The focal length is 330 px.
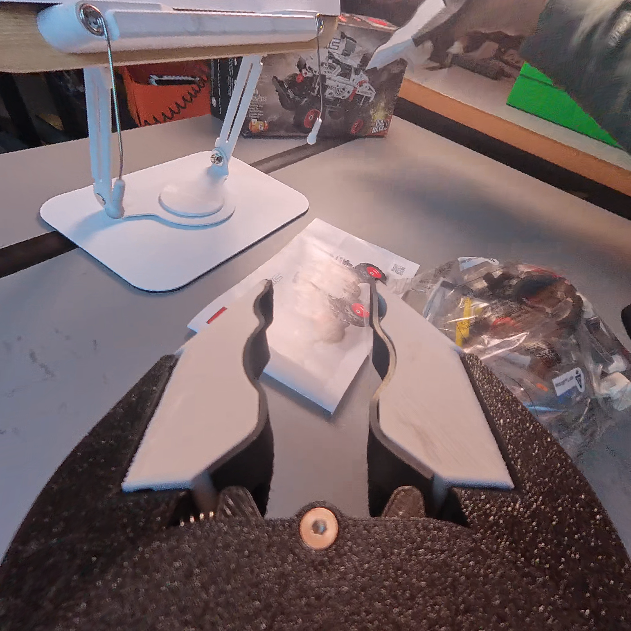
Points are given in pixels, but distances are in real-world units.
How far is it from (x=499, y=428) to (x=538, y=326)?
6.42 inches

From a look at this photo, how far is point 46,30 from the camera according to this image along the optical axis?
16.3cm

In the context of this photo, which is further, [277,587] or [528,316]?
[528,316]

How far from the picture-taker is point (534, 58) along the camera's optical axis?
0.365 m

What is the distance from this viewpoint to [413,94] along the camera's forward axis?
645 mm

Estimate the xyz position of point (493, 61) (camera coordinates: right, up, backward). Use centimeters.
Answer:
(56.0, 79.2, -101.9)

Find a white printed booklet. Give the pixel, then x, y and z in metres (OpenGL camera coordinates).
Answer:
(318, 357), at (0.003, -0.032, -0.255)

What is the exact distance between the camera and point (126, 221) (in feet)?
1.046

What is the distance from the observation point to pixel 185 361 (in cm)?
9.3

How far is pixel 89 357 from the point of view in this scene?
22.7 cm

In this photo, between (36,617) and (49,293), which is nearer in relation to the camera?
(36,617)

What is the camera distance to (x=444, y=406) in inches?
3.03

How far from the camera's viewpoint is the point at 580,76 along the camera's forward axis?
0.338 m

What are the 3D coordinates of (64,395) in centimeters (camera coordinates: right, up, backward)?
(-15.3, -4.9, -20.8)

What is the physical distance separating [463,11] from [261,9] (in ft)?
0.806

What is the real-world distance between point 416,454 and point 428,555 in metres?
0.020

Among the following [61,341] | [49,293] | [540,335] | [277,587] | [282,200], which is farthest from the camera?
[282,200]

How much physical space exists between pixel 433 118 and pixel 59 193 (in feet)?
2.140
